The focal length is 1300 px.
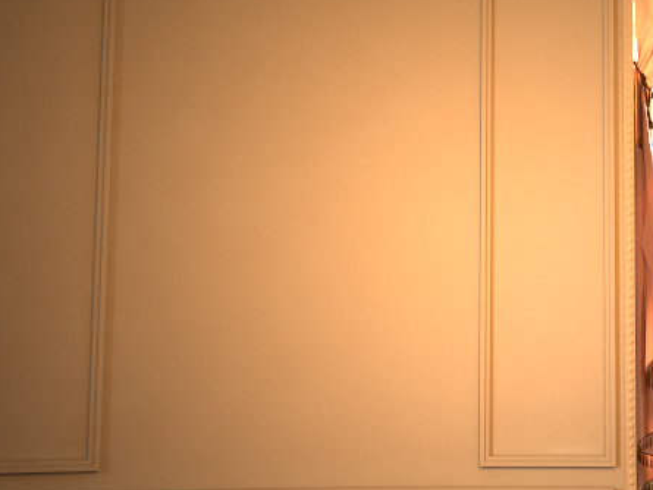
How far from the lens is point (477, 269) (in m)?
5.44

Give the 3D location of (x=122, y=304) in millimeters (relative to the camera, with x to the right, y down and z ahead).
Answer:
(-775, 230, 5156)

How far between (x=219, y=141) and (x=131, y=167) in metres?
0.37

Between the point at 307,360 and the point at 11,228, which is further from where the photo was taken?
the point at 307,360

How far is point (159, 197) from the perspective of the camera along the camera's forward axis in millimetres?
5254

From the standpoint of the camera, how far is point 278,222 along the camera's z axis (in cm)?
538

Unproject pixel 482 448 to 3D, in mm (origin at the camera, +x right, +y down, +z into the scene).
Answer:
(639, 840, 5326)

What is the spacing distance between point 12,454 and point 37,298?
1.89 ft

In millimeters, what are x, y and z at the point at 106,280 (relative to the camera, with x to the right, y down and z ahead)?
(-832, 139, 5138)

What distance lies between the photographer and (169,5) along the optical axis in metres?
5.36

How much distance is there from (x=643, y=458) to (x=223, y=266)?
1.88 metres

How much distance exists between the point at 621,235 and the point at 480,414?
96cm

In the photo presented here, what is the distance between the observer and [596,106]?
17.9 feet

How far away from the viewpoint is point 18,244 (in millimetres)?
5004

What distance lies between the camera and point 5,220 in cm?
499

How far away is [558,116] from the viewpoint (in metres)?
5.49

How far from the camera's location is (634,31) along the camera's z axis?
18.1ft

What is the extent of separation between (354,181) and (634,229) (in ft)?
3.92

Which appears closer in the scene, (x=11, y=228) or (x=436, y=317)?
(x=11, y=228)

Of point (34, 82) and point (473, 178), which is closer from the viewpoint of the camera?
point (34, 82)

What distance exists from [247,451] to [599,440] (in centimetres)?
144
